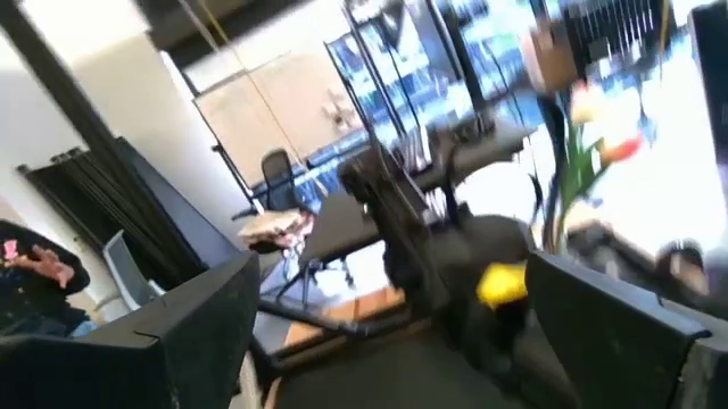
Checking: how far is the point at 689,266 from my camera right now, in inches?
Its depth is about 21 in.
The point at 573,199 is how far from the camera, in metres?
0.49 m, roughly.
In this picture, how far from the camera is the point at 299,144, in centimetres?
Approximately 325 cm.
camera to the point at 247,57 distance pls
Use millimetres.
It's 3073 mm away.
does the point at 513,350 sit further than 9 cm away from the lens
Yes
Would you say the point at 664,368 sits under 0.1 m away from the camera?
Yes
